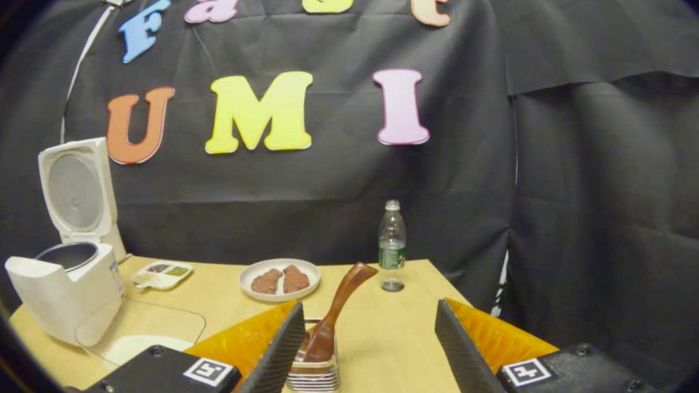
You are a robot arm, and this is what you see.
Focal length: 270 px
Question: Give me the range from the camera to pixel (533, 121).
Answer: It's roughly 73.8 cm from the lens.

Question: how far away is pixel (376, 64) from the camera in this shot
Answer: It's 80.5 cm away.

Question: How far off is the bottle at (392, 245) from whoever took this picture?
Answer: Around 57.5 cm.

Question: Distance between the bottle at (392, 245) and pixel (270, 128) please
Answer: About 55.3 cm apart.

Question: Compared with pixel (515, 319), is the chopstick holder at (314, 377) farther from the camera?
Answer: No.

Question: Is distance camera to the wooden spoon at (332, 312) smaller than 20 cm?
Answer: No.

